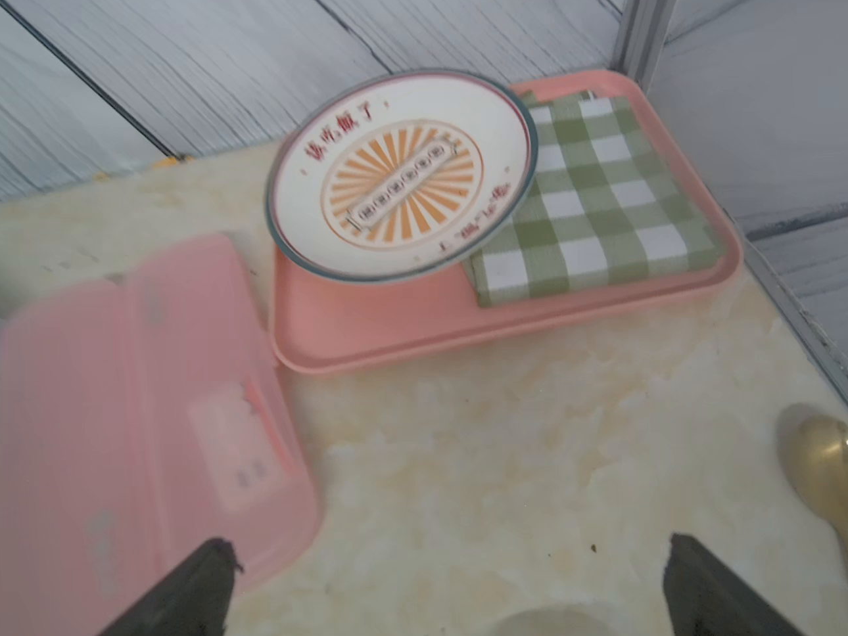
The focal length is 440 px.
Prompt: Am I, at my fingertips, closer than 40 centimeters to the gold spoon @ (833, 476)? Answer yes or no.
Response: yes

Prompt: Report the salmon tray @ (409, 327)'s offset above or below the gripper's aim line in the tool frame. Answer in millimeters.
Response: Move the gripper 51 millimeters down.

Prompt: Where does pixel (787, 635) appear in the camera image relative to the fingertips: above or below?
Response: In the camera image, pixel (787, 635) is below the fingertips.

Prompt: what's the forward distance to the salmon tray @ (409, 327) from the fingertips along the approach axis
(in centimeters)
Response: Something like 16.8 centimeters.

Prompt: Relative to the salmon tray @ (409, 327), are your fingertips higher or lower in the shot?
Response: In the shot, the fingertips appear lower than the salmon tray @ (409, 327).

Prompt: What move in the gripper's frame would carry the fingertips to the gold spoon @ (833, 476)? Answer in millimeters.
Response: The gripper should go 191 millimeters to the right, 90 millimeters down and 99 millimeters forward.

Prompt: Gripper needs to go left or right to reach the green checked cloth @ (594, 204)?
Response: Right, that's it.

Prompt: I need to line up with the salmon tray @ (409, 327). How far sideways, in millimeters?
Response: It's 28 millimeters to the left.

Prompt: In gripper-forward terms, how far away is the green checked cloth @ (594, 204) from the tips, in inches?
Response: 8.7 inches in the pointing direction.

